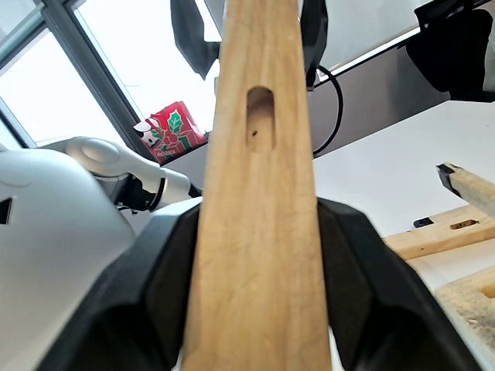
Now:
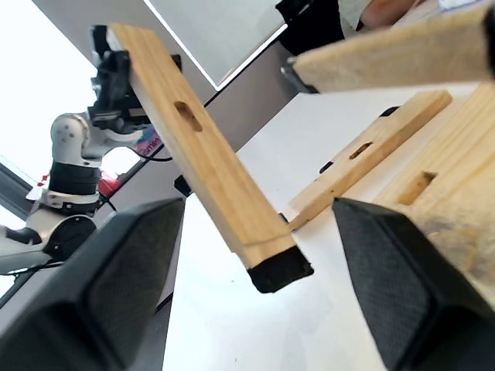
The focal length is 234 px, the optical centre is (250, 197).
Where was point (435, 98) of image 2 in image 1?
out of view
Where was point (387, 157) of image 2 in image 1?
[487, 240]
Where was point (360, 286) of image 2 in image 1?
on the gripper
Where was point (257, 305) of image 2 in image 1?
hidden
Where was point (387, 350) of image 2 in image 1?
on the gripper
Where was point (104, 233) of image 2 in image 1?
on the gripper
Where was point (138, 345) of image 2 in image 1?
on the gripper
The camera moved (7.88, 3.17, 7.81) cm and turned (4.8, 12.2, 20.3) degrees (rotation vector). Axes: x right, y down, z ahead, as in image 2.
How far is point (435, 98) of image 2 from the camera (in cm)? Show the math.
Match in image 1: out of view, so can't triangulate
Estimated depth: about 25.7 cm
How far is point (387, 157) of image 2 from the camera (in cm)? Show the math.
Match in image 1: (487, 240)
Lens distortion: small
Without the rotation = (487, 240) rotated by (-4.8, -12.2, -20.3) degrees = (407, 187)
Shift in y = 187 - 157 = 30 px
Pixels from centre = 187 - 197 = -10 px
Depth = (focal length * move down - pixels from centre * move ahead) / shift = (234 * 3.17 - (-10) * 7.81) / 30 = (741.78 - (-78.1)) / 30 = 819.88 / 30 = 27.3 cm
